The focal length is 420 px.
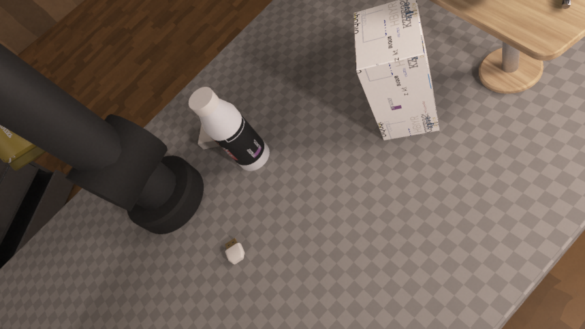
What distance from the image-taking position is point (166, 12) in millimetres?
2412

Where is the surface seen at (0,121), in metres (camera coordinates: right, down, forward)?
(-0.259, -0.038, 0.374)

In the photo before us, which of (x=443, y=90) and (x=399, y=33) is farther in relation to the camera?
(x=443, y=90)

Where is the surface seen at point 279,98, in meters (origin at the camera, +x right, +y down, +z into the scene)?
(-0.019, -0.091, 0.583)

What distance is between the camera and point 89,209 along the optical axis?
0.624 m

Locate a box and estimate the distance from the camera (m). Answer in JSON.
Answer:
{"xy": [395, 68], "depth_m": 0.383}

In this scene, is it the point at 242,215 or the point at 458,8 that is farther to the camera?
the point at 242,215

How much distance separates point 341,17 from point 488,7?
270 millimetres

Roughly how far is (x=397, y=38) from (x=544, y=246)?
226 mm

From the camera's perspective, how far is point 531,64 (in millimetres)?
451

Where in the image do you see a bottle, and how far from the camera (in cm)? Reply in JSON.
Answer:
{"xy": [229, 129], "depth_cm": 46.9}

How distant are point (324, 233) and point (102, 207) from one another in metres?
0.350

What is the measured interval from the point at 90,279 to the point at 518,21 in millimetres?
570

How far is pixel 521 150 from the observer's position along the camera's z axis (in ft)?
1.374

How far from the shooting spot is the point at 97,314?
1.723 ft

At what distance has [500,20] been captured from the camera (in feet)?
1.192

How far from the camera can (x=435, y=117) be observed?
44.3 cm

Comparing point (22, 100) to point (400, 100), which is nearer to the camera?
point (22, 100)

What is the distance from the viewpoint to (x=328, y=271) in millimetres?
436

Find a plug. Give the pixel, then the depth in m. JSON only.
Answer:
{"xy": [234, 251], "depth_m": 0.482}
